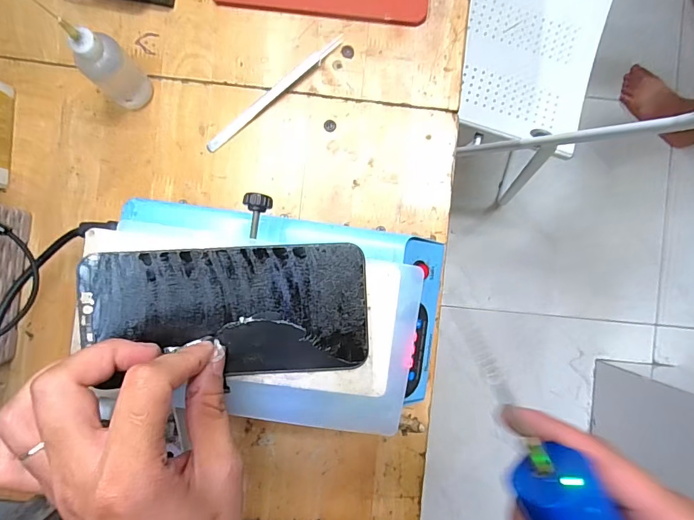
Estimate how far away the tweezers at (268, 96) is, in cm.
38.3
